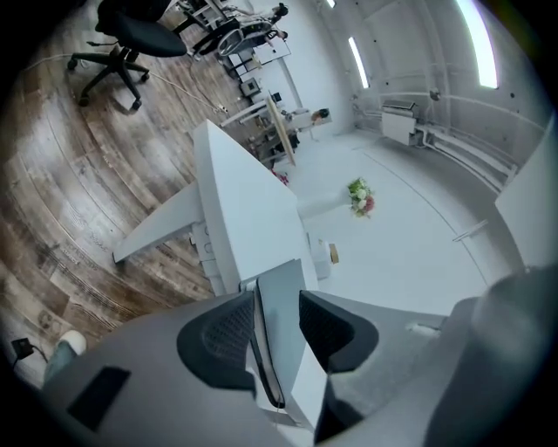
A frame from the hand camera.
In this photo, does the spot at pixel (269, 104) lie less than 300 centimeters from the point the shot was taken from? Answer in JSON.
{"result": true}
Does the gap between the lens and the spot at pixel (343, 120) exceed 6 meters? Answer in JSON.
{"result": false}
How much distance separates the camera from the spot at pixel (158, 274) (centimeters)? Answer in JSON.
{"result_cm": 57.8}
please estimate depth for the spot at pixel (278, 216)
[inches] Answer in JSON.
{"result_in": 11.1}
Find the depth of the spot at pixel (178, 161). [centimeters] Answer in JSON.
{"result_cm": 86.4}
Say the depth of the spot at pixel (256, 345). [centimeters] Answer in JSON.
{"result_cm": 11.4}
